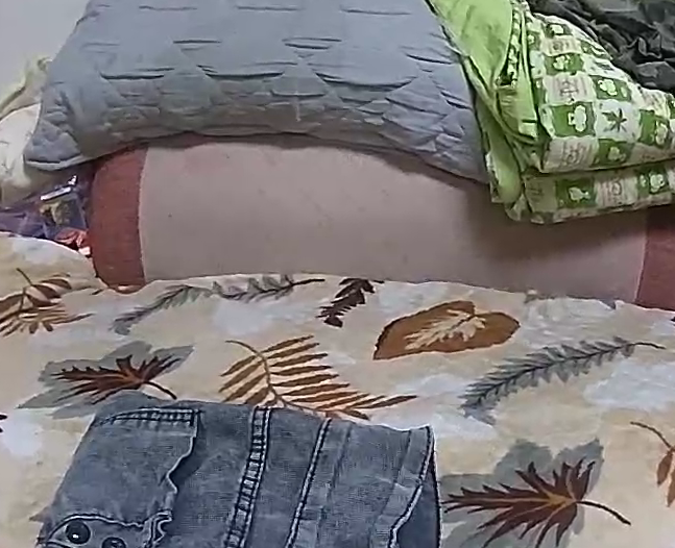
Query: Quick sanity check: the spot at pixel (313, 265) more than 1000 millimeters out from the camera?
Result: No.
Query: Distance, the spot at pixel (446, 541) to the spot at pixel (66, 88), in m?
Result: Approx. 0.72 meters.
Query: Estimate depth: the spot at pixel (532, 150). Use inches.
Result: Approx. 25 inches.
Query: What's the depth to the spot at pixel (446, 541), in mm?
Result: Approx. 384 millimeters.
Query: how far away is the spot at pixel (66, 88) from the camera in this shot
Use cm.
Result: Approx. 77 centimeters.
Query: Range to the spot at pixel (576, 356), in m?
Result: Approx. 0.61 meters.
